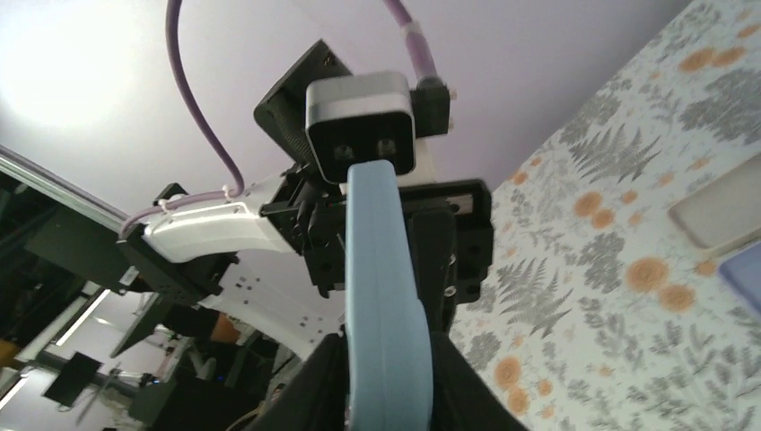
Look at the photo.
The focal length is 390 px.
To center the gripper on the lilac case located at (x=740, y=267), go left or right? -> Right, I think.
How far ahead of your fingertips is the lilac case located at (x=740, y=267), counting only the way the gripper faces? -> I'd say 8.6 inches.
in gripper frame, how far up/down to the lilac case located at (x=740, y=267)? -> Go 4.3 inches down.
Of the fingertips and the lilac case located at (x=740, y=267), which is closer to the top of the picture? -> The lilac case located at (x=740, y=267) is nearer the top of the picture than the fingertips.
